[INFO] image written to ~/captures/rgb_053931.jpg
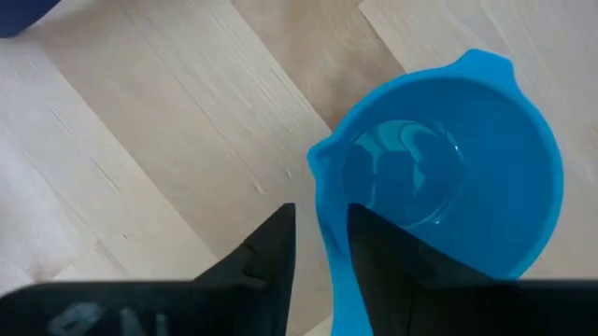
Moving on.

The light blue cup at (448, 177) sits 8.0 cm from the gripper's fingertips.
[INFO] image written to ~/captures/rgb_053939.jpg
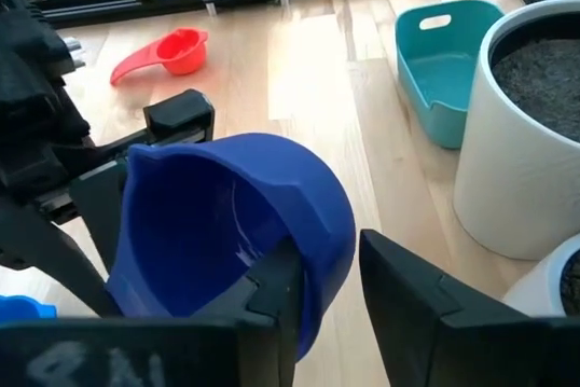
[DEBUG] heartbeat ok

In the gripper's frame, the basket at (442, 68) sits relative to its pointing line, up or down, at 4.8 cm up.
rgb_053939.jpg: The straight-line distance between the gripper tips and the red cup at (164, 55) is 41.8 cm.
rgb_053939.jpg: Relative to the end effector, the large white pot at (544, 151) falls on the right.
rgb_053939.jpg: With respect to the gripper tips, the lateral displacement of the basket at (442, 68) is 15.2 cm to the right.
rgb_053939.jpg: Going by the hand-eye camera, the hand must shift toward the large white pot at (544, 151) up.
